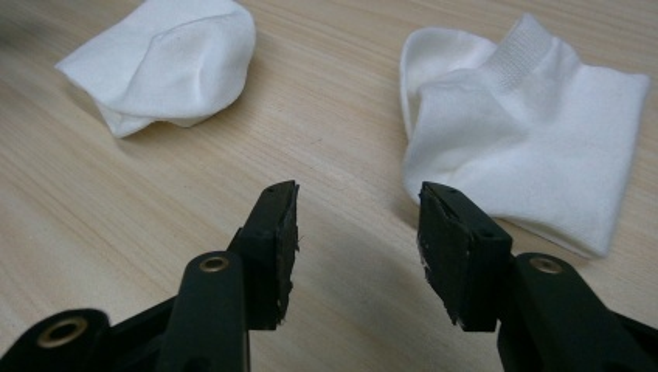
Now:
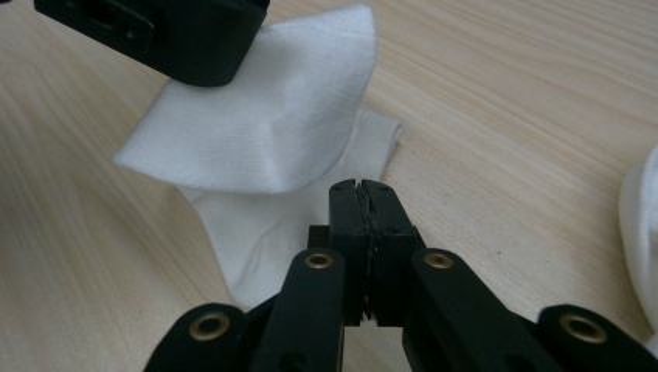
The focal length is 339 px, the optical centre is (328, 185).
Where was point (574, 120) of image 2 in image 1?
[386, 36]
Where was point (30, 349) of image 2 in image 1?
out of view
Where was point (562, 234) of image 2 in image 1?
[370, 118]
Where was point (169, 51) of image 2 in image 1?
moved
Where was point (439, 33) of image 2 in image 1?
out of view
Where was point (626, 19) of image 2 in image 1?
out of view
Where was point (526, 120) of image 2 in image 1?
[348, 41]
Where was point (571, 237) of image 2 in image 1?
[377, 120]
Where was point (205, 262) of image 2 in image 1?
[76, 188]
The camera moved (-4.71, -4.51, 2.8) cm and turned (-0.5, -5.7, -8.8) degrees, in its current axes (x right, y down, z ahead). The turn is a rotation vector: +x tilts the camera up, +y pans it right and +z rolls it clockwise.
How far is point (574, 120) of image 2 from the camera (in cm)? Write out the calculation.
Match in image 1: (386, 36)
Lens distortion: small
With the camera's turn undone = (386, 36) rotated by (0.5, 5.7, 8.8) degrees = (445, 42)
Disparity in x = 445 - 574 = -129 px
Pixels from centre = 445 - 328 = 117 px
Depth = (focal length × move right - pixels from centre × move ahead) / disparity = (339 × (-4.71) - 117 × 2.8) / (-129) = (-1596.69 - 327.6) / (-129) = -1924.29 / (-129) = 14.9 cm
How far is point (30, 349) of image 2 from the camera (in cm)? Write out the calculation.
Match in image 1: out of view, so can't triangulate
Estimated depth ≈ 11.7 cm
